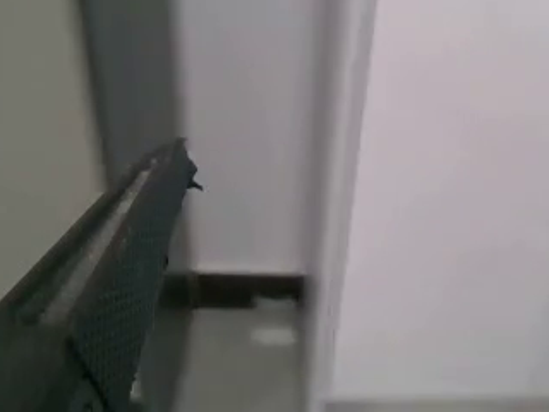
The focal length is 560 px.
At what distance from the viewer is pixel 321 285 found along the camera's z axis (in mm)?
613

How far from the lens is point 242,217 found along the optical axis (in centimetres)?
93.8

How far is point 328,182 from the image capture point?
21.09 inches

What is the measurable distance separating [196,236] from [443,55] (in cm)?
61.6

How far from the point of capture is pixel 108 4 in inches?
18.68

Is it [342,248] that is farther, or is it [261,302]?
[261,302]

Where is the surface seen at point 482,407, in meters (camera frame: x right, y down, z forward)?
(0.323, 0.313, 0.835)

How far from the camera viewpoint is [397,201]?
52.3cm

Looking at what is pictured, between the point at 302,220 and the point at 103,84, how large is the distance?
508mm

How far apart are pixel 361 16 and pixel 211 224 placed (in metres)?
0.590

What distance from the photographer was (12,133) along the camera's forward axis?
1.580 ft

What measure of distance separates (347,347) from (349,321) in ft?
0.147

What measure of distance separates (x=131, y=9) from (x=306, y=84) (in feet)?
1.005

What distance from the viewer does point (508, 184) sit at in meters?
0.513

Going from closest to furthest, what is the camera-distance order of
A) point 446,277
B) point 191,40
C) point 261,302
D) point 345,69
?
point 345,69
point 446,277
point 191,40
point 261,302

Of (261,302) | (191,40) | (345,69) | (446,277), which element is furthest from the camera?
(261,302)

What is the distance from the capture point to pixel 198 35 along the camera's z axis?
29.81 inches

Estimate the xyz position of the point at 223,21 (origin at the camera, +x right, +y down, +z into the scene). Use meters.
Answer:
(-0.064, -0.244, 0.744)

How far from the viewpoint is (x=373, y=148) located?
0.483m

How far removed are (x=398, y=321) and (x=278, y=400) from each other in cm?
35.1

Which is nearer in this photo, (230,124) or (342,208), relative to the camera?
(342,208)

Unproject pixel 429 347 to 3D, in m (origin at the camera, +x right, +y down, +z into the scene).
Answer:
(0.189, 0.172, 0.663)

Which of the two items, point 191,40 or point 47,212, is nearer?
point 47,212
